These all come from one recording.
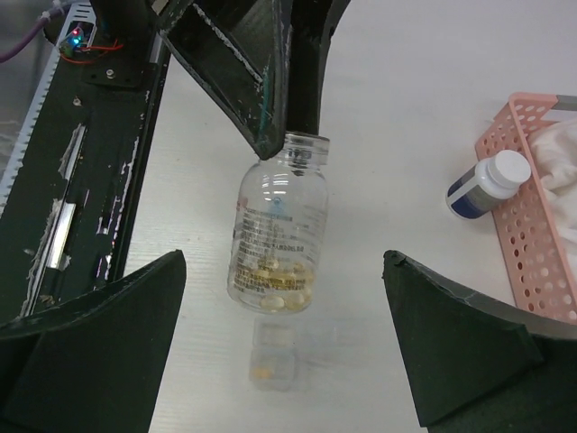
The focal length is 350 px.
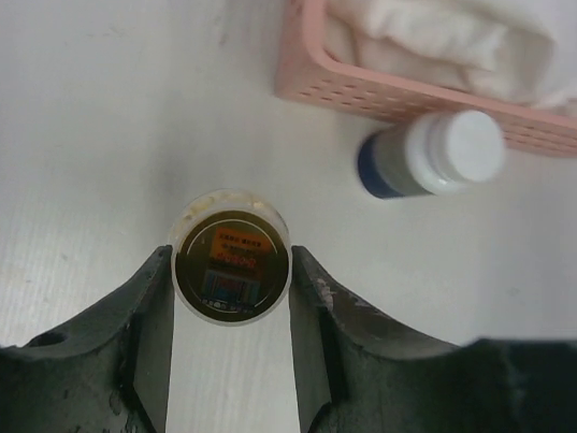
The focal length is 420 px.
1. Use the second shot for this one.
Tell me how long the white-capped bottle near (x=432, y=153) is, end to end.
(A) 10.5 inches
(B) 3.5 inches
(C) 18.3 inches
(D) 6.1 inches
(B) 3.5 inches
